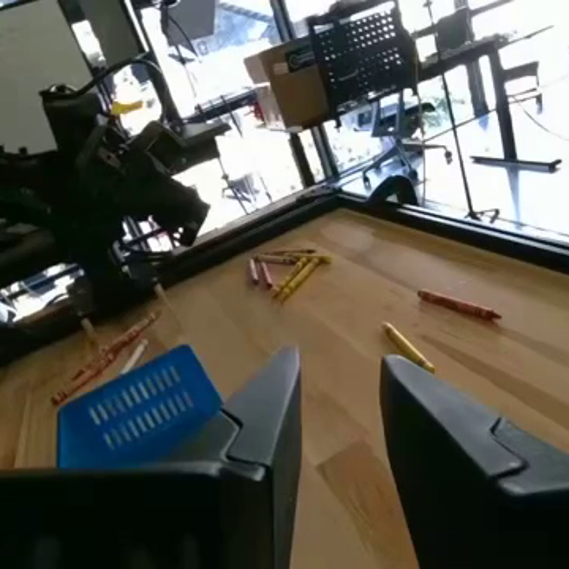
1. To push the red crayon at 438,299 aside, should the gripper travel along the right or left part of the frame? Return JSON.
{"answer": "right"}
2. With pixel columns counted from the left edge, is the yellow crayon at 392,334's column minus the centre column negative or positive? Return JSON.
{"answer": "positive"}
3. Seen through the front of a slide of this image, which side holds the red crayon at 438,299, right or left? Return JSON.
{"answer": "right"}
